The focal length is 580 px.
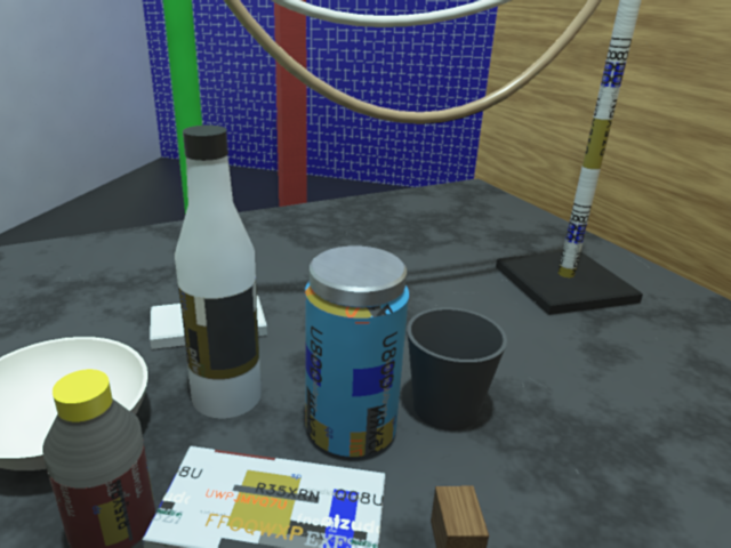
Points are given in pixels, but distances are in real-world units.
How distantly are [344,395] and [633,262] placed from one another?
1.714 feet

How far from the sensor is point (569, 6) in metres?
0.82

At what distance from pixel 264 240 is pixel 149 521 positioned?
18.77 inches

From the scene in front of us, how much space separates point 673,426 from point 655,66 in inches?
17.65

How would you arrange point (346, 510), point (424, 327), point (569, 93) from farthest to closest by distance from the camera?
1. point (569, 93)
2. point (424, 327)
3. point (346, 510)

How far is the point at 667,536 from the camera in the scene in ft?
1.31

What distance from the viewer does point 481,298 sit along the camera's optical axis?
0.67 metres

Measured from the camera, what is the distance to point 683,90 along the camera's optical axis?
0.70 metres

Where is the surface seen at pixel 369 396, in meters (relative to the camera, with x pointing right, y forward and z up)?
(0.002, 0.410, -0.087)

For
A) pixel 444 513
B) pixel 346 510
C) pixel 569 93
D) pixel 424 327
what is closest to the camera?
pixel 346 510

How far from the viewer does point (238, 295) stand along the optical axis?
1.396 feet

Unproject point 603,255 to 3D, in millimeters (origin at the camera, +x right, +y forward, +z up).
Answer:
(312, 790, 25)

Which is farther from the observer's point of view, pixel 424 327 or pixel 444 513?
pixel 424 327

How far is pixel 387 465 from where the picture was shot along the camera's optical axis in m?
0.44

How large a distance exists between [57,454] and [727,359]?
0.59m

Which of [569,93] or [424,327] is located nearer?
[424,327]

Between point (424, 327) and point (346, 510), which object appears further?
point (424, 327)

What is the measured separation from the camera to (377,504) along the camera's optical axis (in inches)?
12.32

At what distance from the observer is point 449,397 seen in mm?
453

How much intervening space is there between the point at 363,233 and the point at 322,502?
1.775 ft

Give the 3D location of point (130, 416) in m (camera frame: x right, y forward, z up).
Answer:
(-0.139, 0.333, -0.085)

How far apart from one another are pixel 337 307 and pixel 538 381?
0.25 metres

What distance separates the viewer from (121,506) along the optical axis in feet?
1.07
